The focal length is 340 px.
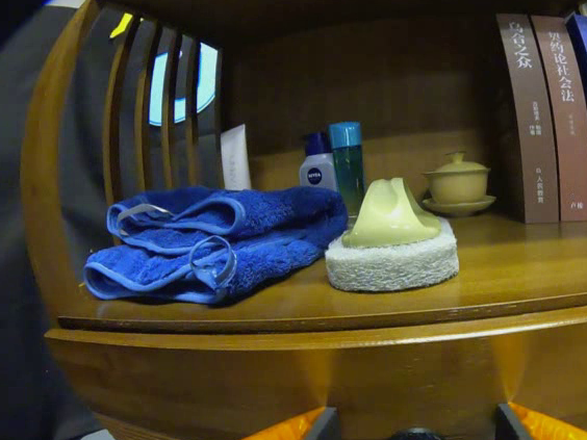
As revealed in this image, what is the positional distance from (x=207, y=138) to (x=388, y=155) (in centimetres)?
25.7

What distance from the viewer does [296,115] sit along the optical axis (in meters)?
0.493

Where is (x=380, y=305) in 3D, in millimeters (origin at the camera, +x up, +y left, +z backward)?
(-42, -37, -140)

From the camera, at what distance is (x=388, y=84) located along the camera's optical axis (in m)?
0.443

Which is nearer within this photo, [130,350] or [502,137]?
[130,350]

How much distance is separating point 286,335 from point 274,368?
1.8cm

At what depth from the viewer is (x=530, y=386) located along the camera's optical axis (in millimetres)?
94

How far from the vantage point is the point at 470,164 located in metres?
0.349

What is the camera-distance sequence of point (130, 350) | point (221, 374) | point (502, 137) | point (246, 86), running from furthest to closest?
1. point (246, 86)
2. point (502, 137)
3. point (130, 350)
4. point (221, 374)

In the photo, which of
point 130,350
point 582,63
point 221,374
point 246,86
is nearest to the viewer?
point 221,374

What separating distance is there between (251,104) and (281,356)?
478 millimetres

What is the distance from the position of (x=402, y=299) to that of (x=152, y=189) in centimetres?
31.3

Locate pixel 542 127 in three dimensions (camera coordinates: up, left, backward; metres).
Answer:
(0.113, -0.217, -0.246)

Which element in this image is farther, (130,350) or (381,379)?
(130,350)

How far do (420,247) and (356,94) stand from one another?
38.0 centimetres

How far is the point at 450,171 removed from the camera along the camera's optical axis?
345 mm

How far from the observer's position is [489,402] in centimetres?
10.0

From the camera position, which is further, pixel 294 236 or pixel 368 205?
pixel 294 236

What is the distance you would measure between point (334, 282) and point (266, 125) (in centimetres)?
39.8

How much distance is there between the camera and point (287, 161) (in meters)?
0.504

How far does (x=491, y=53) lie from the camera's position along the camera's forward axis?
0.314 m

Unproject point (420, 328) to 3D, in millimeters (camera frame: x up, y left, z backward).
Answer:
(-48, -48, -119)

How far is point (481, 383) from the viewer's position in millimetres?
101
